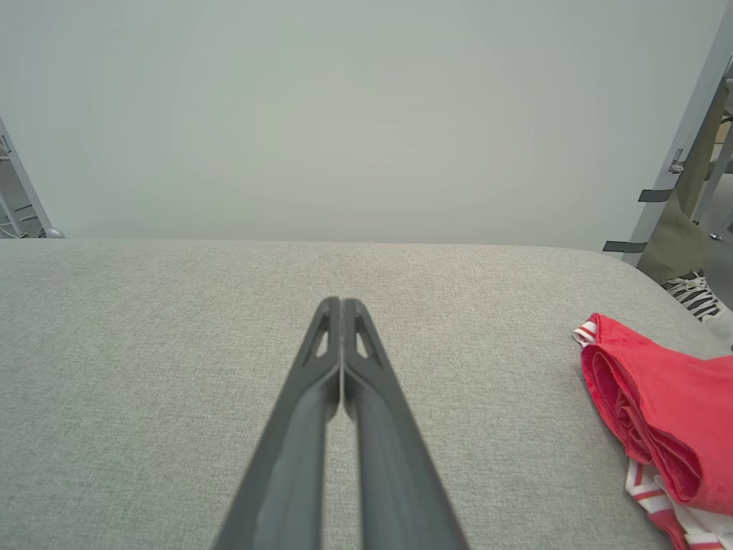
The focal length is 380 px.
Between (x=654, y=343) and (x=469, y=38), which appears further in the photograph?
(x=469, y=38)

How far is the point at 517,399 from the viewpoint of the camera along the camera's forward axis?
295 mm

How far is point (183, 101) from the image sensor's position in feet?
1.974

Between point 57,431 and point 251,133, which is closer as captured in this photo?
point 57,431

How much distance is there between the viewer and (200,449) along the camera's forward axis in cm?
24.4

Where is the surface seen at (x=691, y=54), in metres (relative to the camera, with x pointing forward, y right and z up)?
(0.507, 0.423, 0.287)

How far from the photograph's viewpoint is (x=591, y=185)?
62.3 cm

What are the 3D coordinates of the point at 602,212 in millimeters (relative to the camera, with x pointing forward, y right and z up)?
(648, 383, 102)

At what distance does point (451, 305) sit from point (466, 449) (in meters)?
0.157

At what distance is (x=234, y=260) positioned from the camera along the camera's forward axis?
45.5 centimetres

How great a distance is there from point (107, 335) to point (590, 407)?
1.347 ft

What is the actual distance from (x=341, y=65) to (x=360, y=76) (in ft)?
0.103

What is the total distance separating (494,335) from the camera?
0.353m

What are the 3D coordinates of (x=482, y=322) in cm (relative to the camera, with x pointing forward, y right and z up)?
(36.7, 10.9, -4.5)

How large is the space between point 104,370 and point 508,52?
61.2cm

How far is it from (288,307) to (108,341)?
16.8 centimetres

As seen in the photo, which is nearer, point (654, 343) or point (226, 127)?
point (654, 343)

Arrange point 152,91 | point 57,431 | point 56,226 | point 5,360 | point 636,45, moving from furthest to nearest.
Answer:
point 56,226 > point 152,91 > point 636,45 > point 5,360 > point 57,431

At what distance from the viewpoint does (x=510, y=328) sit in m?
0.363

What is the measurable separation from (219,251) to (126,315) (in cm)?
15.3

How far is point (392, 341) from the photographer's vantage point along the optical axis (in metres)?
0.339

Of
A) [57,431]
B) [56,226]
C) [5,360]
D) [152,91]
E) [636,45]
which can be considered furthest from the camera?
[56,226]

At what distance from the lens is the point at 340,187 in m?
0.663
